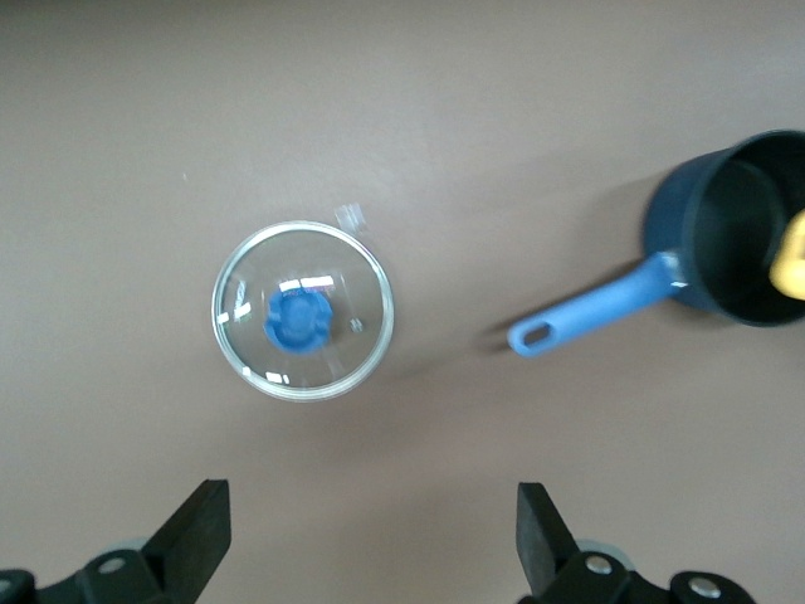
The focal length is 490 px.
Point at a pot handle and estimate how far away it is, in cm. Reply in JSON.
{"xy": [655, 279], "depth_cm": 41.4}
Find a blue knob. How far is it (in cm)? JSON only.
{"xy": [299, 315], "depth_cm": 42.5}
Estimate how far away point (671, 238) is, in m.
0.44
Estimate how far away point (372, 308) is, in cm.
48.0
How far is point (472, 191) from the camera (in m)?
0.47
